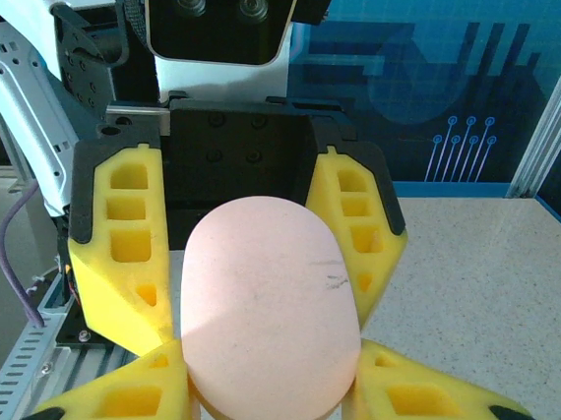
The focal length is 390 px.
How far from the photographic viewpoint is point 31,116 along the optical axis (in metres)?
0.389

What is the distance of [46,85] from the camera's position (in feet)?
1.310

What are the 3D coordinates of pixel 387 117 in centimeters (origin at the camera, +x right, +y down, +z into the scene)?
(20.5, -17.8, 75.4)

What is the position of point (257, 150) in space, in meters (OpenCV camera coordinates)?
(-0.009, -0.024, 0.158)

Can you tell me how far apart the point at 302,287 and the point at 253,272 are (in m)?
0.012

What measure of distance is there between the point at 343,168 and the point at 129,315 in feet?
0.279

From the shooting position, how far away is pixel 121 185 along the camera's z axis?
119 millimetres

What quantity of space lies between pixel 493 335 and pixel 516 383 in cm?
6.6

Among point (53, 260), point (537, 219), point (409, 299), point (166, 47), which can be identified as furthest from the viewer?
point (537, 219)

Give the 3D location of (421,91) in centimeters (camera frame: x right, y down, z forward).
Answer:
(26.2, -21.9, 73.0)

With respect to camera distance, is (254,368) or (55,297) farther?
(55,297)

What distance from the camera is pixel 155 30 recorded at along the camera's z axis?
0.114 meters

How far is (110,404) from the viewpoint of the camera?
0.064 meters

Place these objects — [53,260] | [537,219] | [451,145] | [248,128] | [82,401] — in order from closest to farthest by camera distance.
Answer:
[82,401]
[248,128]
[53,260]
[537,219]
[451,145]

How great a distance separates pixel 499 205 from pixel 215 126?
2.493ft

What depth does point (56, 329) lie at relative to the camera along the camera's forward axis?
0.466 m

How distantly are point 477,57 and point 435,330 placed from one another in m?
0.493

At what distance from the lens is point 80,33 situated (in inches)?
9.30

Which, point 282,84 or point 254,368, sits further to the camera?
point 282,84

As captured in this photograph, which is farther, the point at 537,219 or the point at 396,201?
the point at 537,219

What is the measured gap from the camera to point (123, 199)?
0.365ft

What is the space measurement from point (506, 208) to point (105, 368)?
28.98 inches

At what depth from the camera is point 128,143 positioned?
0.124 metres
